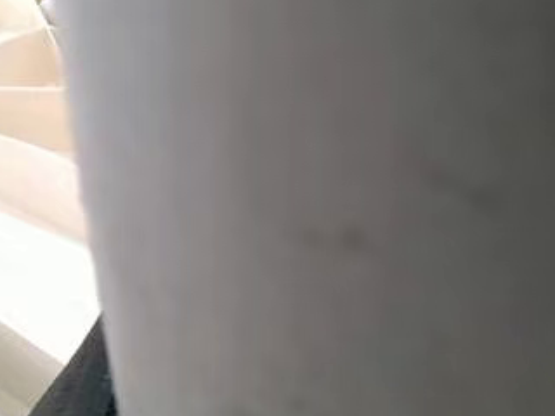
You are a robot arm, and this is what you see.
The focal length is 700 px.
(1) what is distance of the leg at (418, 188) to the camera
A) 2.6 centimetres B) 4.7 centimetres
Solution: B
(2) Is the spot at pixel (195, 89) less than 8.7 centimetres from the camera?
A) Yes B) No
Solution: A
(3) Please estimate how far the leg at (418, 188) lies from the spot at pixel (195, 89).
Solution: 1.7 centimetres
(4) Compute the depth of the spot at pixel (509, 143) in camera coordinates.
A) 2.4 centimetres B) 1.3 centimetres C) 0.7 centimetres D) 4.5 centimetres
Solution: D
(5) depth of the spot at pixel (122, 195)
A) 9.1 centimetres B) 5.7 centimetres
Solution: B
